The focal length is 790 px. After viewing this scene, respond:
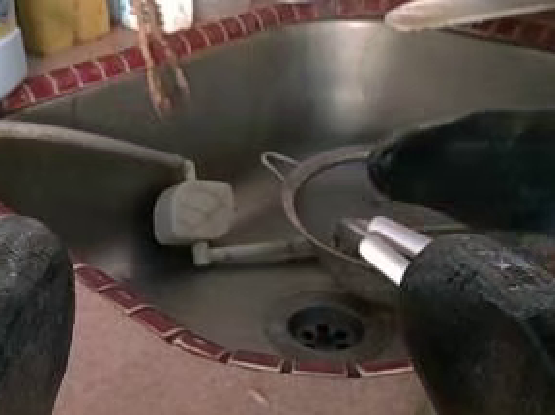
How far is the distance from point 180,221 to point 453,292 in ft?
1.588

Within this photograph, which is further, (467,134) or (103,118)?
(103,118)

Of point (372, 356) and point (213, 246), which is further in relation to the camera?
point (213, 246)

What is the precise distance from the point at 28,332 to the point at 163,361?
18.2 cm

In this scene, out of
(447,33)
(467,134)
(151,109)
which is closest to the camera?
(467,134)

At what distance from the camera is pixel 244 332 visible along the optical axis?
0.526 m

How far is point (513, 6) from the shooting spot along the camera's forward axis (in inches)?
23.17

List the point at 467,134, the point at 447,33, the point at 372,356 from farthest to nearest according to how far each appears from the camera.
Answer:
the point at 447,33 > the point at 372,356 > the point at 467,134

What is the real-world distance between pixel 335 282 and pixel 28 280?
19.24 inches

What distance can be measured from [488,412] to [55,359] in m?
0.050

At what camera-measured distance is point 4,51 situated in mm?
449

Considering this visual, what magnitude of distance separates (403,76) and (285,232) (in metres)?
0.170

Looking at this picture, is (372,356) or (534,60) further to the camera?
(534,60)

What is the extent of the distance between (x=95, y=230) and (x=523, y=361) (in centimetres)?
49.0

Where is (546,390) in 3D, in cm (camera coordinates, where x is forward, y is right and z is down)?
(7.4, 2.4, 1.7)

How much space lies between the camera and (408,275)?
108mm

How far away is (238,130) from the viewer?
0.633 meters

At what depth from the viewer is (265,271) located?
58.1 centimetres

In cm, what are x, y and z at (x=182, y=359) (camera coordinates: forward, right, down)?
(25.6, -3.2, 5.0)

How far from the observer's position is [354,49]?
659 millimetres

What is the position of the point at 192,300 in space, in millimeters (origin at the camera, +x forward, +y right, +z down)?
(554, -61, 66)

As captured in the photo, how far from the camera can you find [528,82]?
594 mm

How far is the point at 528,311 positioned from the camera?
0.081 m
